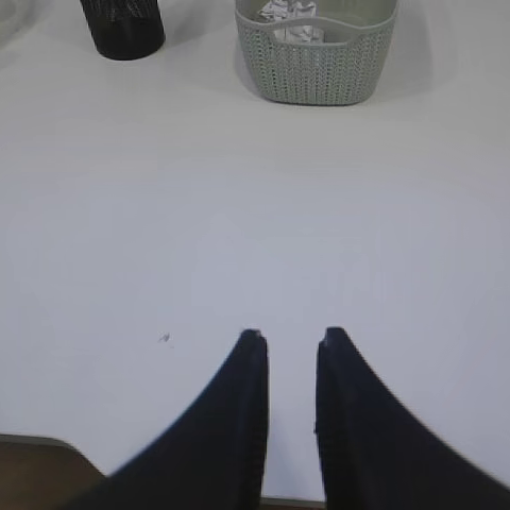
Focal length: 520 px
Give me the range from the camera to the basket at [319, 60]. Use inches.
Answer:
18.7 inches
how much do i slide the jaws over and up or down so they're lined up on the basket
Use inches.
Answer:
1.3 inches right / 0.8 inches up
